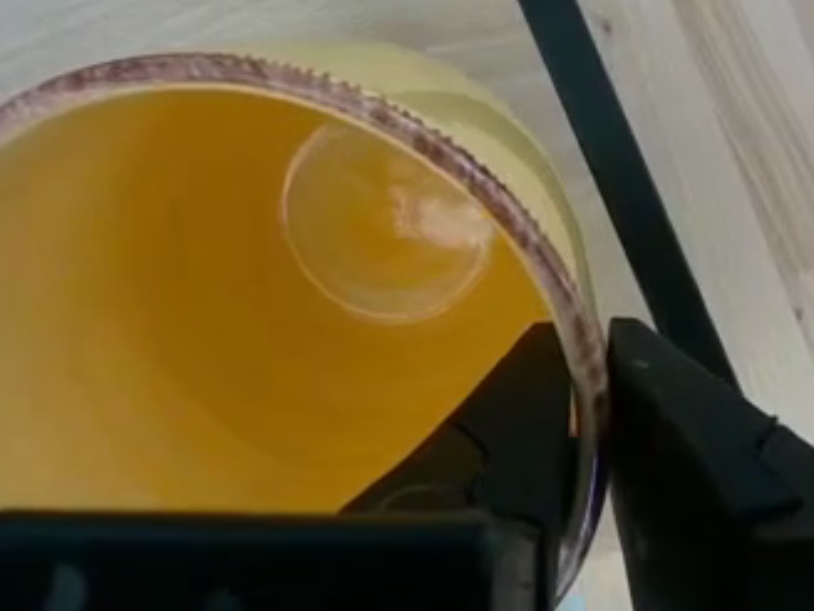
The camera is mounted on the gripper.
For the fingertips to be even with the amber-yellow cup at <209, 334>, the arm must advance 0.032 metres.
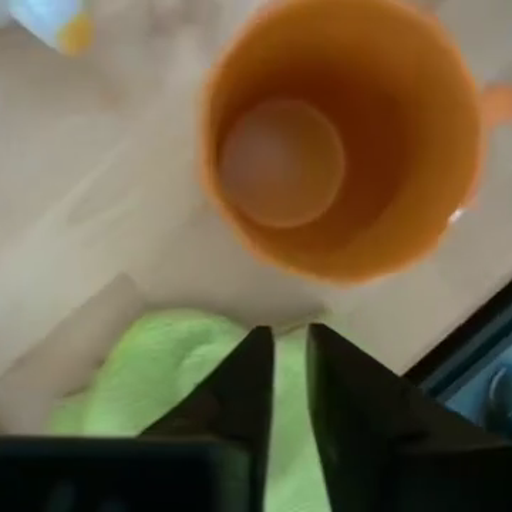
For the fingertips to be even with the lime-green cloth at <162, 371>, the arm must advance 0.086 metres.
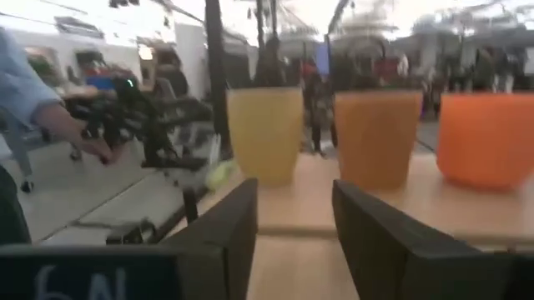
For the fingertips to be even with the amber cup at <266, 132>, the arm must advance 0.181 metres.
